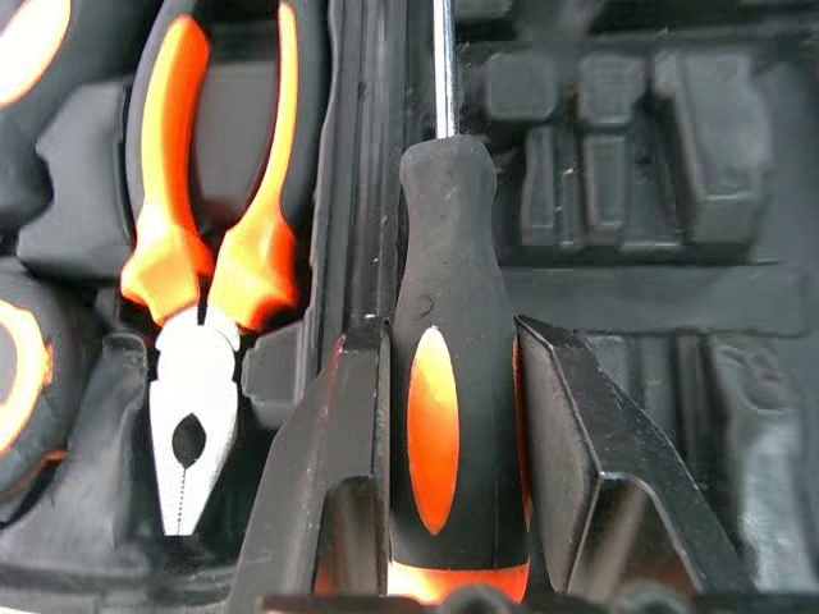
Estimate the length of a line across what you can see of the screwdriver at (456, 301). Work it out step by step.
True size ~ 1.8 cm
Endpoints: (398, 301), (508, 301)
Apparent size = 508 - 398 = 110 px
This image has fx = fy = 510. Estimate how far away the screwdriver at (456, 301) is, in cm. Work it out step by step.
Depth = focal length * true size / apparent size = 510 * 1.8 / 110 = 8.3 cm
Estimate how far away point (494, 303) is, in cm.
8.2
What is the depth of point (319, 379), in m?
0.073
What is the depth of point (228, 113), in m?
0.136
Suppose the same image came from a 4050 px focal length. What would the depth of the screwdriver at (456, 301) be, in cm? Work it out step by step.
Depth = focal length * true size / apparent size = 4050 * 1.8 / 110 = 66.3 cm
